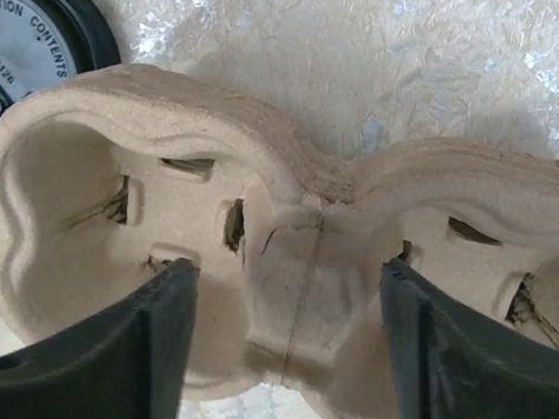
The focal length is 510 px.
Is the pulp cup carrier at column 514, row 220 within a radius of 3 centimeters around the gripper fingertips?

no

